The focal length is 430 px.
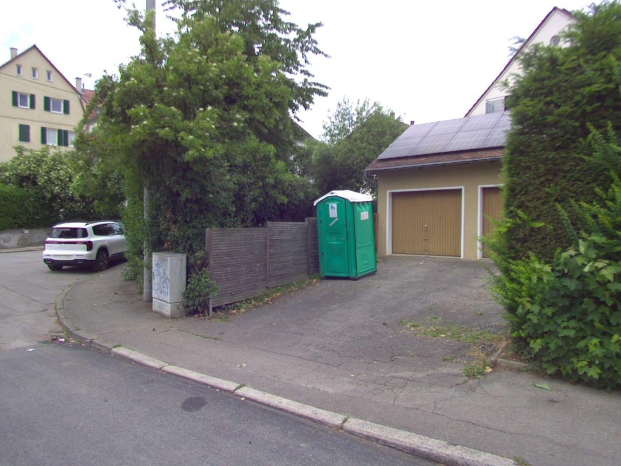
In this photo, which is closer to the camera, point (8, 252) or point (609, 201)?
point (609, 201)

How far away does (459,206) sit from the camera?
1405cm

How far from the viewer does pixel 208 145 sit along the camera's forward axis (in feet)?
21.2

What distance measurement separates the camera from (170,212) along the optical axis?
802 centimetres

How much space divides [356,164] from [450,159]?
30.8ft

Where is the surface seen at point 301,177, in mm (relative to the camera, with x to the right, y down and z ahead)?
(-212, -1203, 9561)

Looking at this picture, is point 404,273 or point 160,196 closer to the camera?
point 160,196

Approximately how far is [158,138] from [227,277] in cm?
284

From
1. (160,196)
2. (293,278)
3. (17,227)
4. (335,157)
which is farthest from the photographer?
(17,227)

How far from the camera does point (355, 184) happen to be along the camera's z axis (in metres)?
22.0

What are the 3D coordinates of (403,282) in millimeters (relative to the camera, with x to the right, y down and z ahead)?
(2079, 1096, 9887)

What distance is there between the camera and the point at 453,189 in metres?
14.2

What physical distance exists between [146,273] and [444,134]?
11.2m

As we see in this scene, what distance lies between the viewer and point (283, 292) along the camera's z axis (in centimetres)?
946

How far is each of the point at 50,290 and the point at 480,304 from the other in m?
10.3

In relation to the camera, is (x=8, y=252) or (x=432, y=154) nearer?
(x=432, y=154)

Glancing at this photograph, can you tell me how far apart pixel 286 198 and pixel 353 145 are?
13066mm

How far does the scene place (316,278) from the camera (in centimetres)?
1103

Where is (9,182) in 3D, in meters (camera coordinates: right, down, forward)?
(-18.19, -2.99, 24.81)

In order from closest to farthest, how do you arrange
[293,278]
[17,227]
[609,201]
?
1. [609,201]
2. [293,278]
3. [17,227]

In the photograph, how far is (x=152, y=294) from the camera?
29.2ft

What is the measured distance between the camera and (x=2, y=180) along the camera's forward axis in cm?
2471

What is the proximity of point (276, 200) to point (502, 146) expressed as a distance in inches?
302
